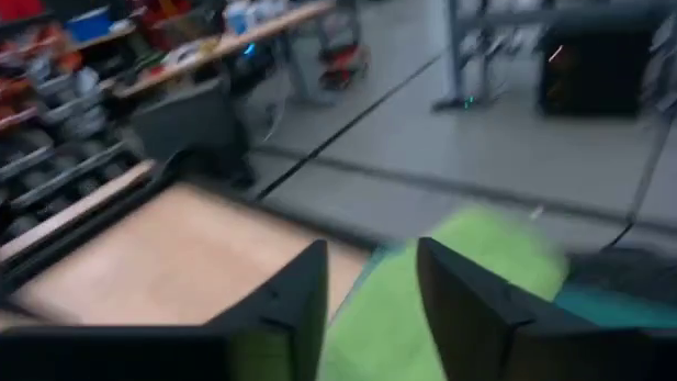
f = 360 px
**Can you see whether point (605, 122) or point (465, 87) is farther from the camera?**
Point (465, 87)

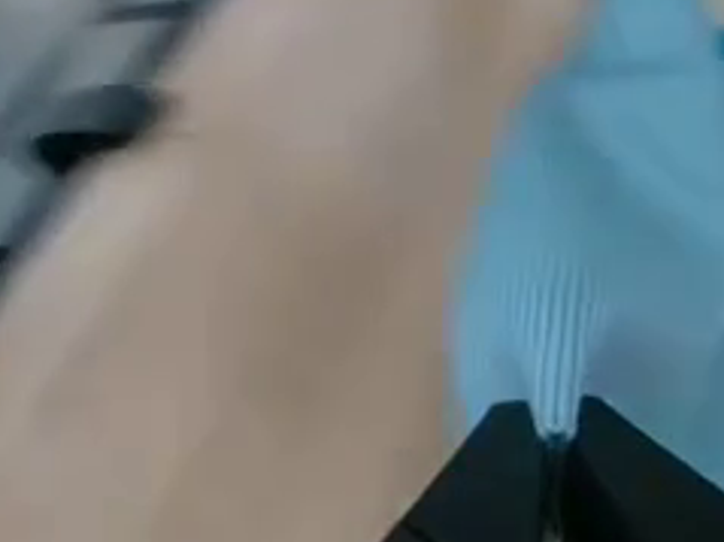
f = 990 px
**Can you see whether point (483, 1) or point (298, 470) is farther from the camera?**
Point (483, 1)

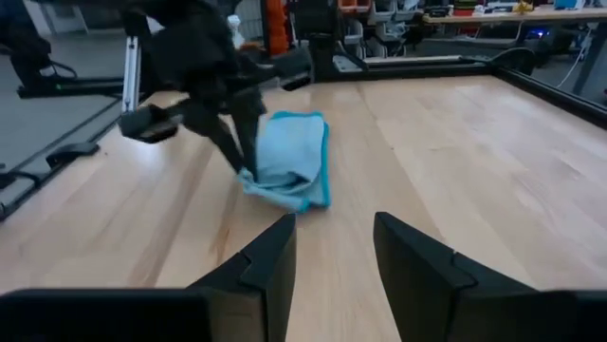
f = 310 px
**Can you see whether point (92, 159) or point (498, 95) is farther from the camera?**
Point (498, 95)

